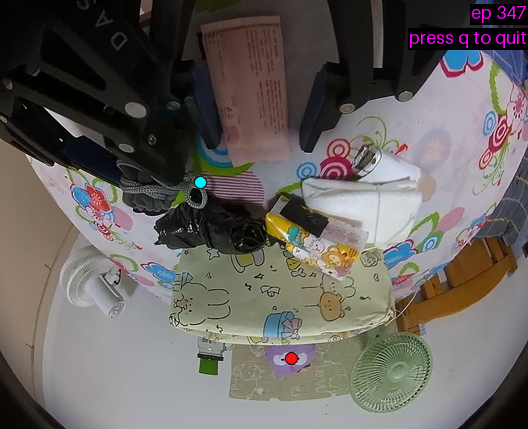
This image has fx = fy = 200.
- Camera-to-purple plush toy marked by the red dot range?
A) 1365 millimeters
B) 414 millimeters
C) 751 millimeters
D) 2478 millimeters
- B
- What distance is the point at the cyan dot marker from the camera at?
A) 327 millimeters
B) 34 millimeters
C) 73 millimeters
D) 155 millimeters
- D
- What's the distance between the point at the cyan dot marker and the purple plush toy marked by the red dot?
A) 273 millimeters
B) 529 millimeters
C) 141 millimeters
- B
